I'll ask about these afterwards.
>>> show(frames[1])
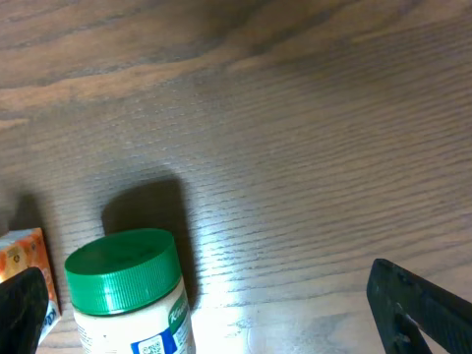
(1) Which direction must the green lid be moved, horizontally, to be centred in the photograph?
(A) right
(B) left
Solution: (A)
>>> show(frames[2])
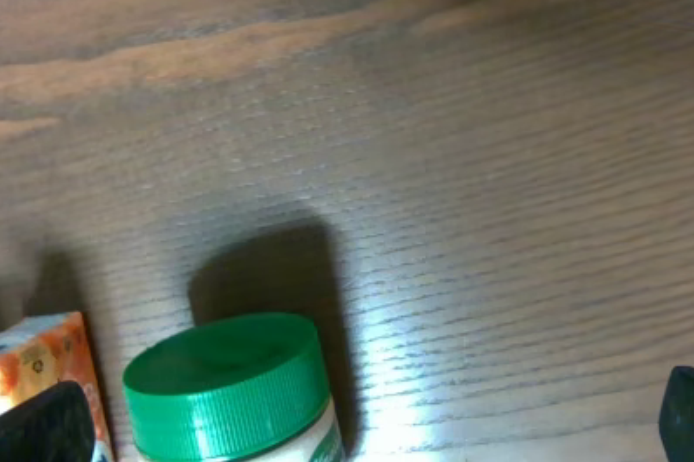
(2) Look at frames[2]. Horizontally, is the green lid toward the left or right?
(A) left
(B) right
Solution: (A)
